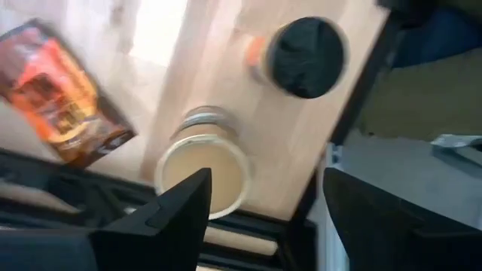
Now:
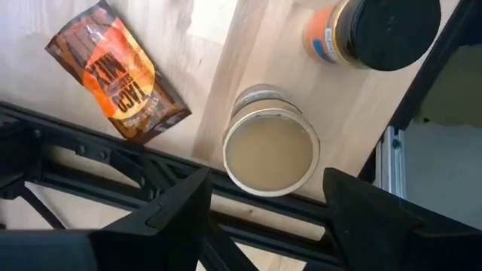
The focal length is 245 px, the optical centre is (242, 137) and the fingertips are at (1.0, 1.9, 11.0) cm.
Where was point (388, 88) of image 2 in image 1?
[323, 110]
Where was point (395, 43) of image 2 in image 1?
[310, 75]
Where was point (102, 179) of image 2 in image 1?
[31, 207]
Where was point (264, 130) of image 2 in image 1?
[196, 155]
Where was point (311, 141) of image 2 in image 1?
[240, 166]
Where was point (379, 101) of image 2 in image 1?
[317, 122]
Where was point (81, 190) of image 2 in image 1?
[5, 220]
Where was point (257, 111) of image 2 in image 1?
[192, 136]
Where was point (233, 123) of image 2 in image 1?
[169, 147]
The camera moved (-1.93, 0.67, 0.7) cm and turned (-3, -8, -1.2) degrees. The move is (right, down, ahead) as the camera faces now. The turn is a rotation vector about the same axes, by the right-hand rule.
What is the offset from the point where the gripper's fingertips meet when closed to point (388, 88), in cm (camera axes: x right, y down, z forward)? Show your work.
Same point in image 1: (323, 110)
Lens distortion: small
Without the rotation = (323, 110) rotated by (3, 8, 1.2) degrees = (365, 97)
Disparity in x = 365 − 388 = -23 px
Pixels from centre = 365 − 242 = 123 px
Depth = (focal length × move right − pixels from centre × move ahead) ÷ disparity = (245 × (-1.93) − 123 × 0.7) ÷ (-23) = (-472.85 − 86.1) ÷ (-23) = -558.95 ÷ (-23) = 24.3 cm
Right of the camera ≈ 14.6 cm
Down from the camera ≈ -5.0 cm
Offset = (right, down, depth) − fingertips = (14.6, -5.0, 24.3) − (1.0, 1.9, 11.0) = (13.6, -6.9, 13.3) cm
Would closing now pinch that exact spot? no
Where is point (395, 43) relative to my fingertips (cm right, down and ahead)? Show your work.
Same point in image 1: (310, 75)
Lens distortion: small
Without the rotation = (310, 75) rotated by (3, 8, 1.2) degrees = (352, 59)
Disparity in x = 352 − 395 = -43 px
Pixels from centre = 352 − 242 = 110 px
Depth = (focal length × move right − pixels from centre × move ahead) ÷ disparity = (245 × (-1.93) − 110 × 0.7) ÷ (-43) = (-472.85 − 77) ÷ (-43) = -549.85 ÷ (-43) = 12.8 cm
Right of the camera = (x − centre x) × depth ÷ focal length = (395 − 242) × 12.8 ÷ 245 = 8.0 cm
Down from the camera = (y − centre y) × depth ÷ focal length = (43 − 137) × 12.8 ÷ 245 = -4.9 cm
Offset = (right, down, depth) − fingertips = (8.0, -4.9, 12.8) − (1.0, 1.9, 11.0) = (7.0, -6.8, 1.8) cm
Would closing now pinch that exact spot? no
